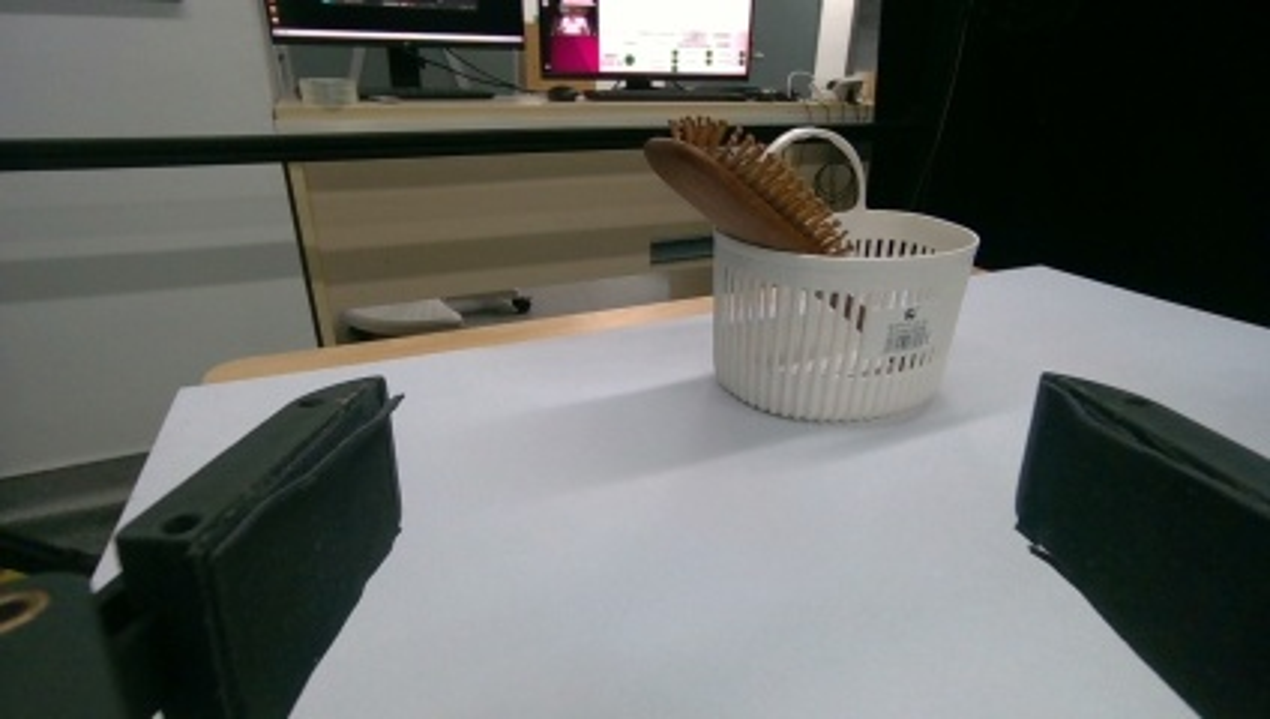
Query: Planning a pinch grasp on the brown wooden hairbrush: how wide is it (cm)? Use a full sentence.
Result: To grasp the brown wooden hairbrush, the gripper must open about 4.5 cm.
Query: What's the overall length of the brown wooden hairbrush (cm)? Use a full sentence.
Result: The longest visible dimension of the brown wooden hairbrush is 10.1 cm.
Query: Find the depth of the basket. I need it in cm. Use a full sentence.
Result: The basket sits 35.0 cm from the camera.
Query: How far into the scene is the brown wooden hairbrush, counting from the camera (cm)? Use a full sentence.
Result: The distance from the camera to the brown wooden hairbrush is 31.4 cm.
